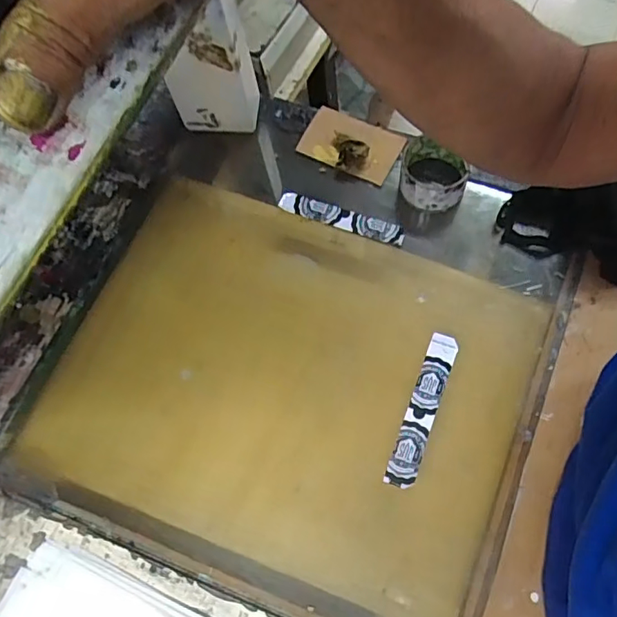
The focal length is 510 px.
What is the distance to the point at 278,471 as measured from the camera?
560 millimetres

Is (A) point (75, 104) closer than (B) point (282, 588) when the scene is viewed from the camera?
Yes

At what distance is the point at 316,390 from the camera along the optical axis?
1.938 feet

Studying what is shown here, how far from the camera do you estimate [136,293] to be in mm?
634

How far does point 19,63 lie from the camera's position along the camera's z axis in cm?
16.0

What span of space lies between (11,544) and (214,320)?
0.993ft

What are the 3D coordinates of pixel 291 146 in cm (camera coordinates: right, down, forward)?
(-1.9, -20.7, 67.8)

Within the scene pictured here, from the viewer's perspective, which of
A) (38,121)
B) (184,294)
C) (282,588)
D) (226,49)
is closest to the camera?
(38,121)

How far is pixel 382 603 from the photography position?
0.502 metres

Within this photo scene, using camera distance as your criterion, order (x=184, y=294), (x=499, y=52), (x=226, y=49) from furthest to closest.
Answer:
(x=184, y=294) > (x=226, y=49) > (x=499, y=52)

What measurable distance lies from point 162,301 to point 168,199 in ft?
0.479

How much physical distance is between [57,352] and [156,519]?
21.9 cm

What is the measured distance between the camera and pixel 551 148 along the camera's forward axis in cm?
30.1

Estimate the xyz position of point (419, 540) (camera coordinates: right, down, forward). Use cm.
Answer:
(11.6, 24.2, 51.5)

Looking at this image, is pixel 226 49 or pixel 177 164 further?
pixel 177 164

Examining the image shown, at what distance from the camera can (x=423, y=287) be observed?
611 mm

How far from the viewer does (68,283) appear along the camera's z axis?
628 millimetres

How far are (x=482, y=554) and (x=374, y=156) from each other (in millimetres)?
472

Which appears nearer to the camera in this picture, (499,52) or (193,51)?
(499,52)

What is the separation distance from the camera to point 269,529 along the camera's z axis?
542 millimetres

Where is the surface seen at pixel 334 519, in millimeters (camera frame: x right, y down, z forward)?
(28, 227, 539)

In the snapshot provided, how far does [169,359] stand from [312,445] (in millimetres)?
190

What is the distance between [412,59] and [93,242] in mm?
498
